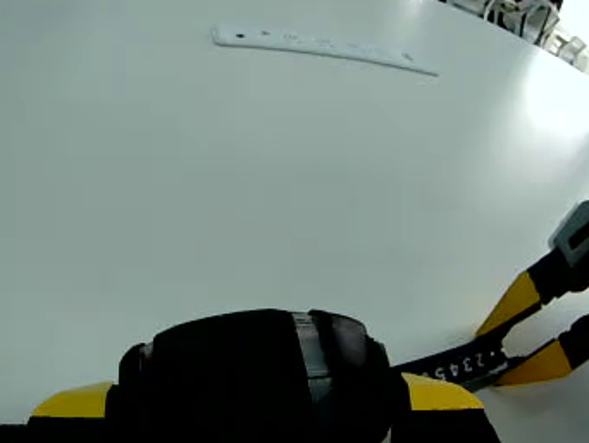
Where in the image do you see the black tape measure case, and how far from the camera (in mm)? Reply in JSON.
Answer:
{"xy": [259, 407], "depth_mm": 76}

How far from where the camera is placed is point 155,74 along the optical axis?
0.280 meters

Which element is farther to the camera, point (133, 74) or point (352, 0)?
point (352, 0)

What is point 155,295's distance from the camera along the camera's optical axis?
166mm

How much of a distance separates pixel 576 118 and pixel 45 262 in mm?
810

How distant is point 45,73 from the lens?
25.5cm

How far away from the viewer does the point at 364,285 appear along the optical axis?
0.649ft

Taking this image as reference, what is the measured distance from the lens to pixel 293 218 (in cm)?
21.6

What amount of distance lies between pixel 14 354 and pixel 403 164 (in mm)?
282

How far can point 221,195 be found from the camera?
0.214 metres

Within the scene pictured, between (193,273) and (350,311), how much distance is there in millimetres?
82

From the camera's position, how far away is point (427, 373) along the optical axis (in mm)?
167

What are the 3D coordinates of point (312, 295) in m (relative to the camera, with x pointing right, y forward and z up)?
(0.009, 0.187, -0.038)

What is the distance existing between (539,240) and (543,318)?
0.263 ft

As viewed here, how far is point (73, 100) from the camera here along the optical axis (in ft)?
0.783

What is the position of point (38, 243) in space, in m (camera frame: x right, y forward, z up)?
(-0.137, 0.163, -0.014)

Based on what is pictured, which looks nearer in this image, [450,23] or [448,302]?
[448,302]

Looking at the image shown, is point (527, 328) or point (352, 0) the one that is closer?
point (527, 328)
